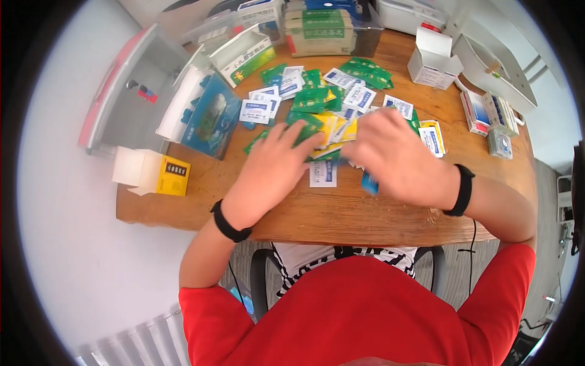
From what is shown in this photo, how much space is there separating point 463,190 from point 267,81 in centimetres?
43.9

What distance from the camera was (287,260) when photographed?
541 millimetres

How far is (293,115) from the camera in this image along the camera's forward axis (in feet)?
1.16

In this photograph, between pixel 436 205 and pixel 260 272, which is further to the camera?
pixel 260 272

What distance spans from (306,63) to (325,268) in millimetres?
540

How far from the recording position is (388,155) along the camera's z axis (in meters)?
0.18

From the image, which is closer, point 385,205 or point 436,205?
point 436,205

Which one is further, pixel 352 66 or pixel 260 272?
pixel 260 272

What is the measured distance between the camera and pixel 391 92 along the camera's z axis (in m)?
0.35

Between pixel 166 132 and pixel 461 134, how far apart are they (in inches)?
24.85

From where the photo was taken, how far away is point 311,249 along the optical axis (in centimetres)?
52.5

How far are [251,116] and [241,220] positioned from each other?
230 mm

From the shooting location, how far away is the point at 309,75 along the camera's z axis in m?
0.35

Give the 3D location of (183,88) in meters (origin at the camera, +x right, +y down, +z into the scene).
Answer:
(-0.203, -0.172, 0.240)

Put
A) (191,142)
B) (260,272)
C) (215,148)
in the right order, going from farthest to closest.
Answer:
1. (260,272)
2. (215,148)
3. (191,142)

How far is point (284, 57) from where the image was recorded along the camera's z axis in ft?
1.30

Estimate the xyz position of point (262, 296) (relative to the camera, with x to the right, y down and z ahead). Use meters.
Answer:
(-0.115, 0.314, 0.469)

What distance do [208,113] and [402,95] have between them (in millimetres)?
412

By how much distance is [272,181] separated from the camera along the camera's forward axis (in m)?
0.26

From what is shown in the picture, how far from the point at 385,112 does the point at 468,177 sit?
5.73 inches

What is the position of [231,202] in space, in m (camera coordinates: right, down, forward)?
(-0.101, 0.020, 0.254)

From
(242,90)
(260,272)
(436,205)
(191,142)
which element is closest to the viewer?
(436,205)

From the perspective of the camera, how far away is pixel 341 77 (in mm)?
363
